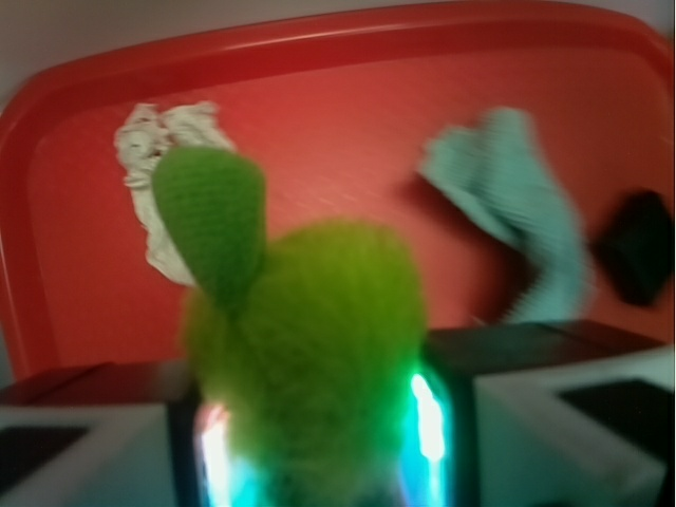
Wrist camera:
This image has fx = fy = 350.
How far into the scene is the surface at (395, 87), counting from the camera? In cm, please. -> About 15.8 cm from the camera.
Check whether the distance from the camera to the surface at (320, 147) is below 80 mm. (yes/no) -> No
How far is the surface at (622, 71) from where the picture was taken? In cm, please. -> Its depth is about 16.1 cm.
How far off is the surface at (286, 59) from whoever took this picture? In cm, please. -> It's roughly 15.1 cm from the lens.
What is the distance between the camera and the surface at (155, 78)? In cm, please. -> 14.9 cm from the camera.
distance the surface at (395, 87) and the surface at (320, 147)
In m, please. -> That's roughly 0.045 m.
